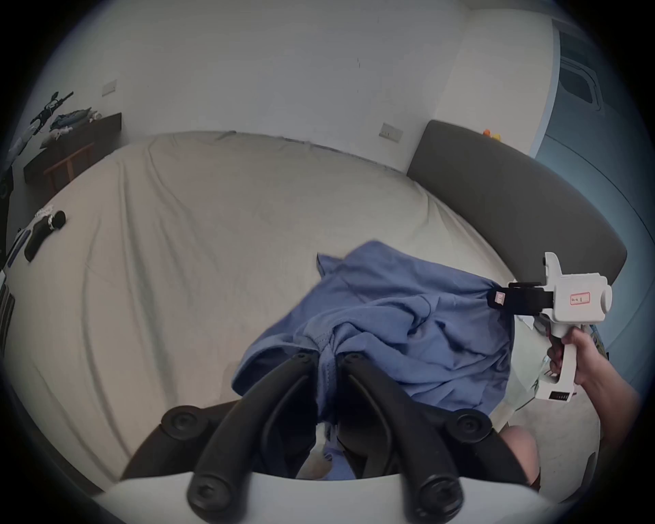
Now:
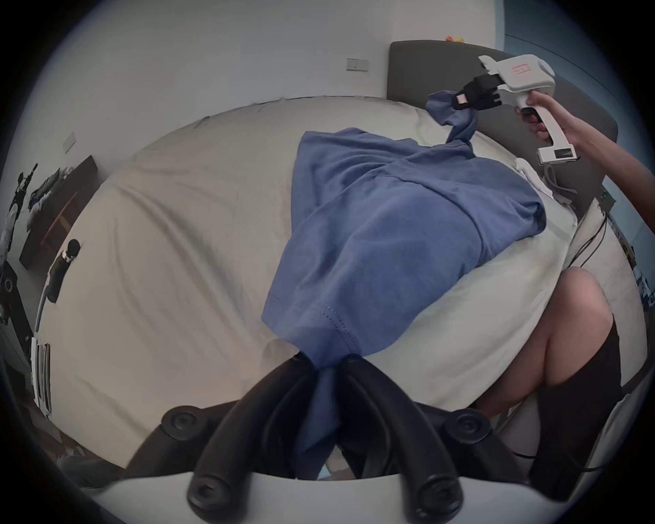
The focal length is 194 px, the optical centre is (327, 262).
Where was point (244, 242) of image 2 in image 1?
[186, 349]
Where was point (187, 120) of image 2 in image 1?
[216, 126]
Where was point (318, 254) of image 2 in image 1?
hidden
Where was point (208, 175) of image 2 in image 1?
[188, 227]
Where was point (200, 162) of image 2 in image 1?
[191, 200]
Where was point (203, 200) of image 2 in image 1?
[169, 266]
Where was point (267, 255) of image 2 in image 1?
[201, 375]
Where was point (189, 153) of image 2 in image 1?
[191, 176]
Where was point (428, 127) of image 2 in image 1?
[432, 229]
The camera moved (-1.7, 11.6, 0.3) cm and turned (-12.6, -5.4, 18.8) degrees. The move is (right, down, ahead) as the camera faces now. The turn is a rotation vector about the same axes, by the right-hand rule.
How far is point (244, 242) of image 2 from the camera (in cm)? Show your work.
Same point in image 1: (186, 349)
Lens distortion: too large to triangulate
Depth ≈ 18.6 cm
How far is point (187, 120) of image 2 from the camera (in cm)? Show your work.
Same point in image 1: (216, 126)
Lens distortion: too large to triangulate
Depth ≈ 78.2 cm
